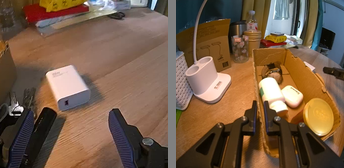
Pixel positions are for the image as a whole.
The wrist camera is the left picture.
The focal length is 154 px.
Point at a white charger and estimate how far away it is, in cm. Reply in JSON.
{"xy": [68, 87], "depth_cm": 20.4}
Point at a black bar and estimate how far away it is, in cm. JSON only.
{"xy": [41, 137], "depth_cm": 16.4}
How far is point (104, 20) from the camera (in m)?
0.42
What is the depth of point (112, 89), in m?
0.23
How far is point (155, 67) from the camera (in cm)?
26.2
